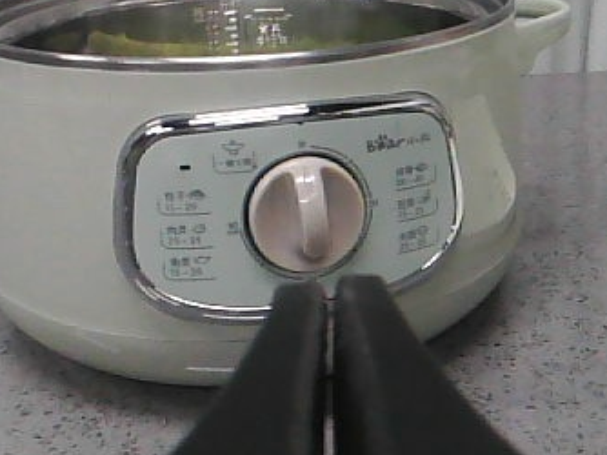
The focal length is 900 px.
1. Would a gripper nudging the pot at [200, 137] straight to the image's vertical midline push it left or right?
right
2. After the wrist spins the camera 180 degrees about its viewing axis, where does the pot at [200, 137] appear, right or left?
right
